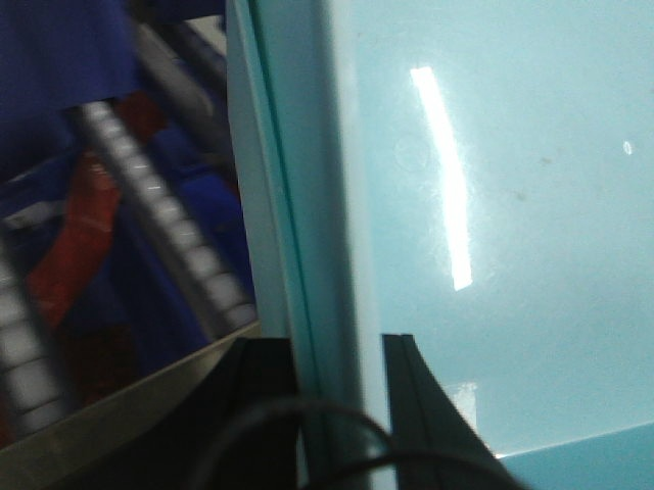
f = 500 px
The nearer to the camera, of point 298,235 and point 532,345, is point 298,235.
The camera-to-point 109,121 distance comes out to 56.0 centimetres.
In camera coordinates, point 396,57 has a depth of 16.4 centimetres.
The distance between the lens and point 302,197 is 10.1 centimetres.
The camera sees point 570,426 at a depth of 19.8 centimetres.
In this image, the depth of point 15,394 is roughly 34.2 centimetres.
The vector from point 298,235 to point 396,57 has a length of 8.7 centimetres.
